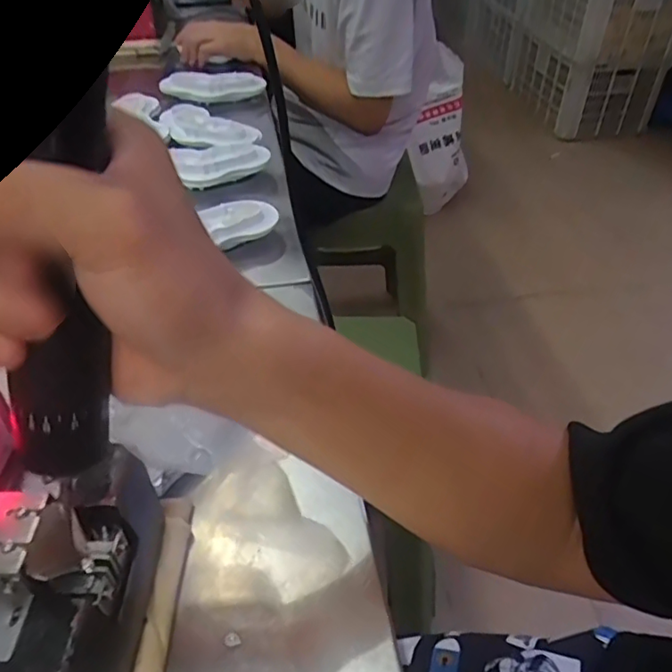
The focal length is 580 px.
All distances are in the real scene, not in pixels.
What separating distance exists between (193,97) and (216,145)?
0.746 feet

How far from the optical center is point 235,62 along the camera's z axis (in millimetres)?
1037

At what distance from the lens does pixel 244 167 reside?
0.684 meters

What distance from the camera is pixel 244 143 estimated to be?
2.315 feet

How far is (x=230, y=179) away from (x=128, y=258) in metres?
0.540

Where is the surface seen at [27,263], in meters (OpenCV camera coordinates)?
(-0.093, -0.022, 0.176)

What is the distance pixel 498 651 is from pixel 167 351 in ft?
1.207

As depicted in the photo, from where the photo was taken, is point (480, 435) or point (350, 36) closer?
point (480, 435)

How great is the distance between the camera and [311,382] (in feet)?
0.791

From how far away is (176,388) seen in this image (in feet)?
0.732

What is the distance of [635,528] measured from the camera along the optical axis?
0.889 feet

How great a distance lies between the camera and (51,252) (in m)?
0.175

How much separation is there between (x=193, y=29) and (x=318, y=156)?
0.306 meters

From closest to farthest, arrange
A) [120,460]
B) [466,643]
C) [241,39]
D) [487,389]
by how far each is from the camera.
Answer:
[120,460] < [466,643] < [241,39] < [487,389]

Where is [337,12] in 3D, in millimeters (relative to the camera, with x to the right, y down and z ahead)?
(2, -523, 941)

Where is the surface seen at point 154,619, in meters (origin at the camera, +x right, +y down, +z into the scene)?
(-0.096, 0.151, 0.308)

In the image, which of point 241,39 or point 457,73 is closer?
point 241,39

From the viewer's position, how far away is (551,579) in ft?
1.085

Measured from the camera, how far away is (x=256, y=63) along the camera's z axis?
103.5 centimetres

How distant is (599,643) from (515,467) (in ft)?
0.792

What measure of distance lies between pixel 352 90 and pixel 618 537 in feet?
2.892

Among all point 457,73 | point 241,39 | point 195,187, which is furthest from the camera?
point 457,73

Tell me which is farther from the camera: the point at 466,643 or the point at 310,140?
the point at 310,140
